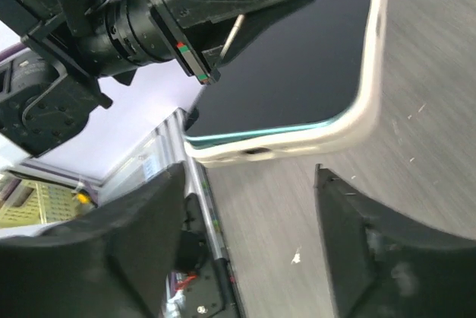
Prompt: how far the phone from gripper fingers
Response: Roughly 2.0 inches.

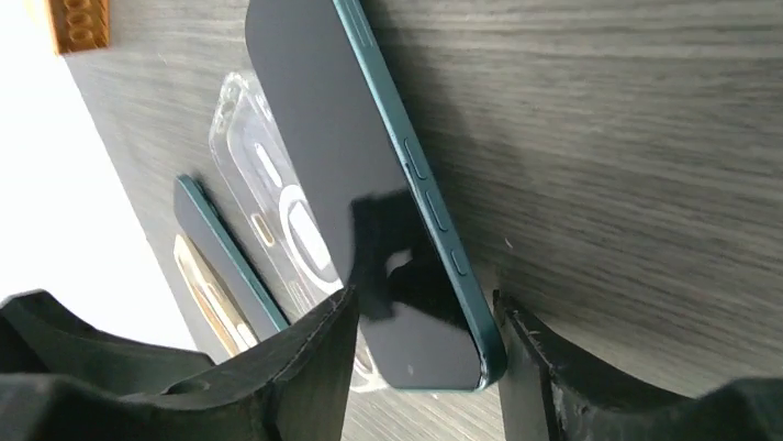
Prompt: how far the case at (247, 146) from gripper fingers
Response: Roughly 5.4 inches.

